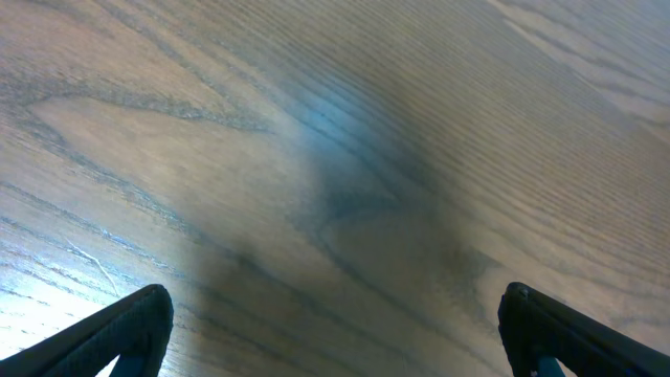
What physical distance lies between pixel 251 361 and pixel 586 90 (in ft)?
1.035

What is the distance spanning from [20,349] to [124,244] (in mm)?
49

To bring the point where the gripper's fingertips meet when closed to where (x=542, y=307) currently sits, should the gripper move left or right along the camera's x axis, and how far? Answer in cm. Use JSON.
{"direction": "right", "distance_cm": 4.9}

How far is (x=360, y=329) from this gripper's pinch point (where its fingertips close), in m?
0.085

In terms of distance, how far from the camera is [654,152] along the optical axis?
0.286 meters

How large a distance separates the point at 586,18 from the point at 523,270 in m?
0.243

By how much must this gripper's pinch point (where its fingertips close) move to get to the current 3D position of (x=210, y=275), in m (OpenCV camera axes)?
(-0.055, 0.005, 0.059)

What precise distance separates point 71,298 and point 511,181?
246 mm

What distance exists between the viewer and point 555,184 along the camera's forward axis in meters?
0.238

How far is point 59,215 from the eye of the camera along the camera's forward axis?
0.457ft

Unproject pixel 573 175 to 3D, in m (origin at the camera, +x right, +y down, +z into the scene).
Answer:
(0.177, -0.009, 0.247)

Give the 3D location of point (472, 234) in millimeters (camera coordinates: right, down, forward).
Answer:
(85, 29, 206)

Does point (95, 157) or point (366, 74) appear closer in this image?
point (95, 157)

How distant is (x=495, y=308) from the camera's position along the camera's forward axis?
0.654 feet

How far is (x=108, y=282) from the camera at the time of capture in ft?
0.459

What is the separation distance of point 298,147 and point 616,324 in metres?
0.244

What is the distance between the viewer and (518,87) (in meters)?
0.248

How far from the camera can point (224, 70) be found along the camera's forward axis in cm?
17.7

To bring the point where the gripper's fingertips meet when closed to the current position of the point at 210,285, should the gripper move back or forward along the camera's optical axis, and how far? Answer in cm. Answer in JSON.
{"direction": "forward", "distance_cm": 5.8}

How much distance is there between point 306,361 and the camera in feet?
0.520

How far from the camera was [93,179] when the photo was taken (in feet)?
0.480

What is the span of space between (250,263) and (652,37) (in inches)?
16.81

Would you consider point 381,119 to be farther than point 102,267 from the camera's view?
Yes

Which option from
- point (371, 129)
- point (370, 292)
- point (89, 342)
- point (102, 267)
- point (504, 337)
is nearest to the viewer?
point (89, 342)

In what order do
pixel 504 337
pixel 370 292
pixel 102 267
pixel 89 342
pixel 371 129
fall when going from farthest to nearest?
pixel 371 129 > pixel 370 292 > pixel 102 267 > pixel 504 337 > pixel 89 342

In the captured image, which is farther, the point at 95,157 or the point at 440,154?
the point at 440,154

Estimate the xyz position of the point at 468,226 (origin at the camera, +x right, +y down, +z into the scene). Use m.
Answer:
(0.083, 0.024, 0.206)
